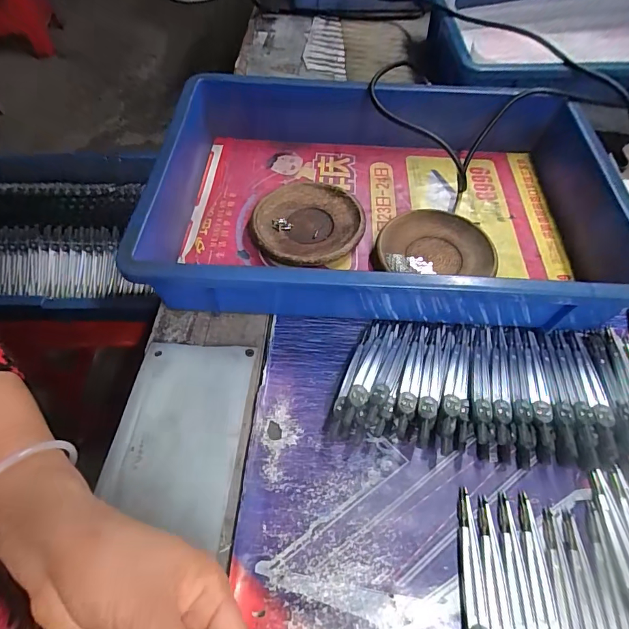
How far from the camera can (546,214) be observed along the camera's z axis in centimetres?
44.3

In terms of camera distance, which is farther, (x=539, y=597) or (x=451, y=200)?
(x=451, y=200)

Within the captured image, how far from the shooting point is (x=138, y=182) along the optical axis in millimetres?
641

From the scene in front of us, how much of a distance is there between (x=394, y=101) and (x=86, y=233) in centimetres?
42.7

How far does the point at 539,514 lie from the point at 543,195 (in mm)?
344

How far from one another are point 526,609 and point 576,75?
54.7 cm

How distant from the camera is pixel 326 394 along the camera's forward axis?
337 mm

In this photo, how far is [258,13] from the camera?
2.194 feet

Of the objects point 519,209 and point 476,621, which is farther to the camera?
point 519,209

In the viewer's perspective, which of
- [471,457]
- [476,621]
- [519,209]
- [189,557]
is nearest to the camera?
[189,557]

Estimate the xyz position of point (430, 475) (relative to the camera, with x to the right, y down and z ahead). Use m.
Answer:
(0.088, 0.123, 0.306)

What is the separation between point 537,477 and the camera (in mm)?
305

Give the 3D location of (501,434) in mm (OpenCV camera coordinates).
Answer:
(138, 88, 296)

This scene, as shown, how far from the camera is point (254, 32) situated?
2.162ft

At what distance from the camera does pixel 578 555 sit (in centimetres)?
27.6

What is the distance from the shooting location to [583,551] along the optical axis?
0.277 m

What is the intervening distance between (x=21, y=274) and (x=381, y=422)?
0.516 m

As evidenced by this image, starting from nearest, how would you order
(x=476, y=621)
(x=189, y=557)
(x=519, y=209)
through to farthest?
1. (x=189, y=557)
2. (x=476, y=621)
3. (x=519, y=209)

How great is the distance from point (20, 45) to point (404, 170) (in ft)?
6.583

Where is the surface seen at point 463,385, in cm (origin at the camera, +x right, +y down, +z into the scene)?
(12.1, 5.7, 32.4)

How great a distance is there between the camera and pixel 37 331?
1.909 ft

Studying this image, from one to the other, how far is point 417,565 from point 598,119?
19.96 inches

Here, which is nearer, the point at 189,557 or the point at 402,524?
the point at 189,557
